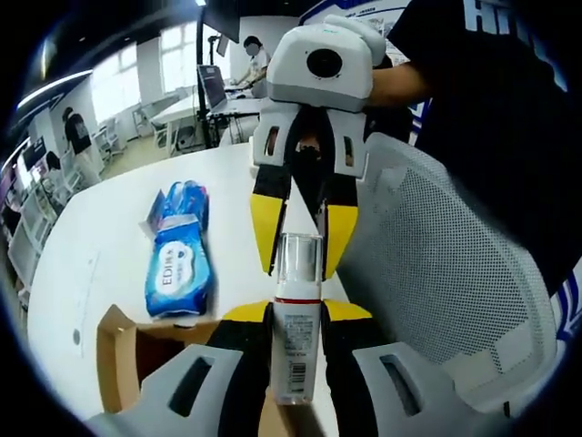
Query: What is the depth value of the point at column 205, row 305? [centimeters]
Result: 25.1 cm
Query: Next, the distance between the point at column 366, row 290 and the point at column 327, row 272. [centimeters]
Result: 21.7 cm
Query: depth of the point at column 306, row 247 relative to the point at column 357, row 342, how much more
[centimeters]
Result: 5.5 cm
